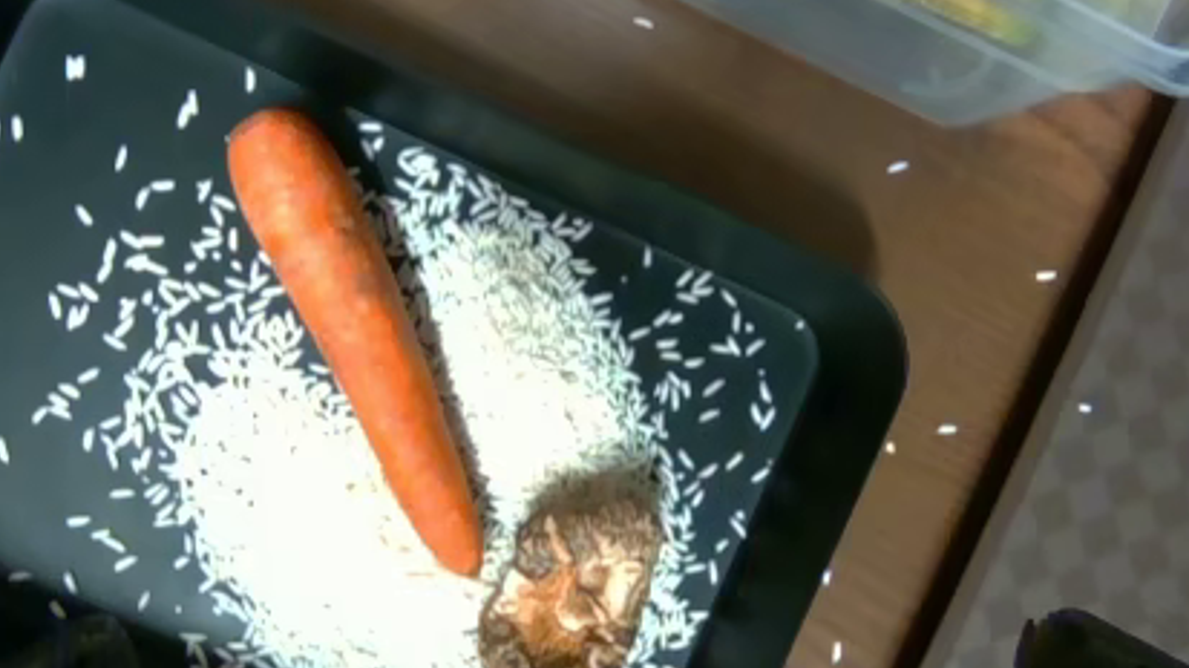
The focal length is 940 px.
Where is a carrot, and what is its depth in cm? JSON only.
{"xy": [292, 182], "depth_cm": 23.8}
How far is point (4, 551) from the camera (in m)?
0.26
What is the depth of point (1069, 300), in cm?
29.1
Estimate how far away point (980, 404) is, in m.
0.29
